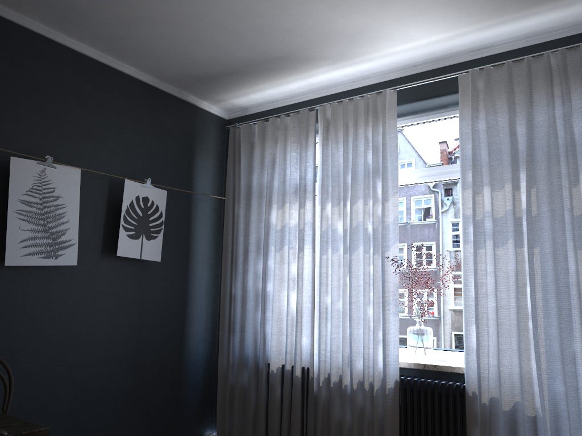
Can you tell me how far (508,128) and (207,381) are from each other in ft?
10.3

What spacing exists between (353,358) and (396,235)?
91 cm

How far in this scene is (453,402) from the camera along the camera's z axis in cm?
319

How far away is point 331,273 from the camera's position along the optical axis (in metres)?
3.71

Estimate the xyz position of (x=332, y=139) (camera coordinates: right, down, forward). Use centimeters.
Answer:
(32, -66, 386)

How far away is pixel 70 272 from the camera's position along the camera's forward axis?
3406 mm

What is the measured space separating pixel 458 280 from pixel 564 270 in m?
0.85

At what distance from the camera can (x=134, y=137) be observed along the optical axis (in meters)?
3.93

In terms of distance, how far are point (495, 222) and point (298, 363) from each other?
1746 mm

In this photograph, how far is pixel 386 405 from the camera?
3336 millimetres

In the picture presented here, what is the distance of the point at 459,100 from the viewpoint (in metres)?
3.39

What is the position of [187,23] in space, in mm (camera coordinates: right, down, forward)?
(-669, -1315, 3270)

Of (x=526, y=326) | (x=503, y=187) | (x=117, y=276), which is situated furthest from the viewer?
(x=117, y=276)

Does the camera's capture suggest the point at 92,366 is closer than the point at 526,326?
No

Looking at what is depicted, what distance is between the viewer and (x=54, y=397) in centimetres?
326

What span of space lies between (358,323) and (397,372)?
1.37 feet

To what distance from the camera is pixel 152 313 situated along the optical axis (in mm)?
3957

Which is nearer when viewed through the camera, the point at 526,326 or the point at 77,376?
the point at 526,326

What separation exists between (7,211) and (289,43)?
6.98ft

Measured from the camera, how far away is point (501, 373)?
117 inches

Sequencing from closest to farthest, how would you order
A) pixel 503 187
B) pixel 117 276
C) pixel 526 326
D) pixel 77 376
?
pixel 526 326, pixel 503 187, pixel 77 376, pixel 117 276

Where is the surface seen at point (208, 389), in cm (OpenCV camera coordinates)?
(-72, 143, 441)

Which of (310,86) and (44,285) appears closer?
(44,285)
